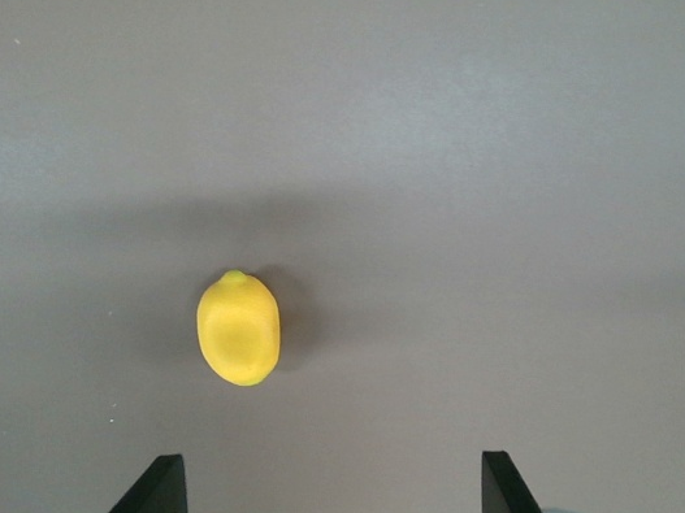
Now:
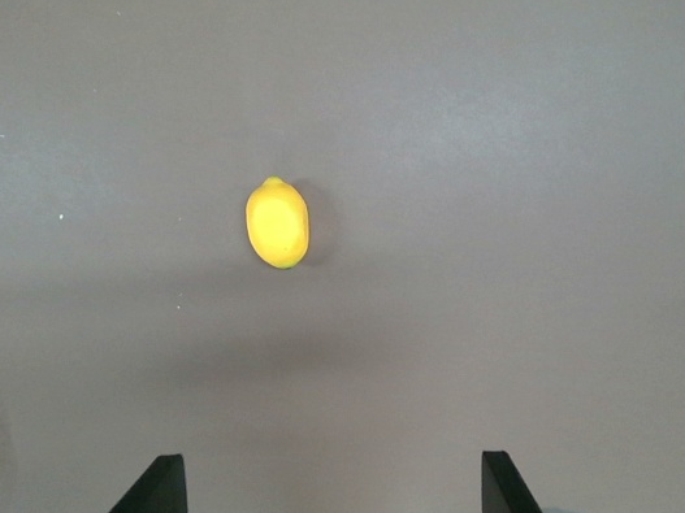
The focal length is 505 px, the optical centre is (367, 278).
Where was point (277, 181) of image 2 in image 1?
[238, 277]
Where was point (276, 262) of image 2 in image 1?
[239, 381]
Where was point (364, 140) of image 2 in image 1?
[351, 217]
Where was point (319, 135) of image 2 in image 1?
[292, 210]
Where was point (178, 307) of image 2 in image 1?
[113, 420]
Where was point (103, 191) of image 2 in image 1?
[4, 278]
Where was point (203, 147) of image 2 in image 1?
[138, 223]
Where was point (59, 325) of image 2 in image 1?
out of view
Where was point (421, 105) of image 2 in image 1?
[425, 173]
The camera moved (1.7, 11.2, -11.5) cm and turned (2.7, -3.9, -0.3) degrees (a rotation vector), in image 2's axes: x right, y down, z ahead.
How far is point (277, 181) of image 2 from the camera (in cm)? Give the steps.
Same point in image 1: (238, 277)
Lens distortion: small
Without the rotation = (238, 277) rotated by (-2.7, 3.9, 0.3) degrees = (274, 300)
Disparity in y = 300 - 181 = 119 px
Pixels from centre = 300 - 278 = 22 px
Depth = (focal length · move down - pixels from centre · move ahead) / disparity = (505 · 11.2 - 22 · (-11.5)) / 119 = (5656 - (-253)) / 119 = 5909 / 119 = 49.7 cm
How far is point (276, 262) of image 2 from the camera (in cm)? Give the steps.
Same point in image 1: (239, 381)
Lens distortion: small
Without the rotation = (239, 381) rotated by (-2.7, 3.9, 0.3) degrees = (273, 404)
Disparity in y = 404 - 262 = 142 px
Pixels from centre = 404 - 278 = 126 px
Depth = (focal length · move down - pixels from centre · move ahead) / disparity = (505 · 11.2 - 126 · (-11.5)) / 142 = (5656 - (-1449)) / 142 = 7105 / 142 = 50.0 cm
